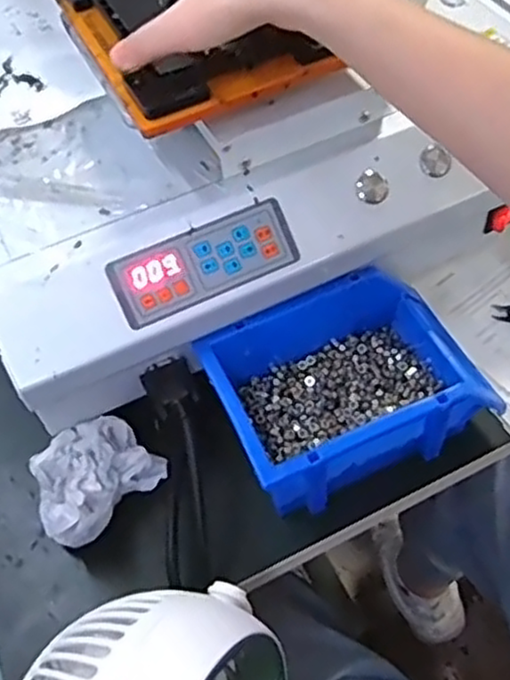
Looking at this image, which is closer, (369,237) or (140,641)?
(140,641)

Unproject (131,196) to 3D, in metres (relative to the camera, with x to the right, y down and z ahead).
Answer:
(-0.078, -0.091, 0.450)

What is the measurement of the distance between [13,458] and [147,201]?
0.222 metres

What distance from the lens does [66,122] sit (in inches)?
20.03

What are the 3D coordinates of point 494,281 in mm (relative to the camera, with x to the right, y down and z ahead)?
(200, -49, 584)

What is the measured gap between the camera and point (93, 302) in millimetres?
428

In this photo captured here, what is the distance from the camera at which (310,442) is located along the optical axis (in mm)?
483

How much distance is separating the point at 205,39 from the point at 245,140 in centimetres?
8.2

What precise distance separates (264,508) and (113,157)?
257 millimetres

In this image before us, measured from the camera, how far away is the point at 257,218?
0.449 m

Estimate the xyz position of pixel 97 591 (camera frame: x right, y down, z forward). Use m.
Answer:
(-0.103, 0.165, 0.465)

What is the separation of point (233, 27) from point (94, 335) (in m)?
0.191

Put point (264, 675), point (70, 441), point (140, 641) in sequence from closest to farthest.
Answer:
1. point (140, 641)
2. point (264, 675)
3. point (70, 441)

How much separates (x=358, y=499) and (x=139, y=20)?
34.8 centimetres

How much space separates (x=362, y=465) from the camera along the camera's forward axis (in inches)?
18.67

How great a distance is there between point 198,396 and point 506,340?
24.9 centimetres

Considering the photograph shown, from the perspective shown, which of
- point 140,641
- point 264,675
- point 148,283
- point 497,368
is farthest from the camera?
point 497,368

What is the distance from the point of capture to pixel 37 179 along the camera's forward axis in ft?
1.517

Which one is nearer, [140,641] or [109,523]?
[140,641]

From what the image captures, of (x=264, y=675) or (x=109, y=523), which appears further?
(x=109, y=523)

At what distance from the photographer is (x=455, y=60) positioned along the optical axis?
0.327 metres

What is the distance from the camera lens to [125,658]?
306mm

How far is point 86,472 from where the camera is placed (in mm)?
468
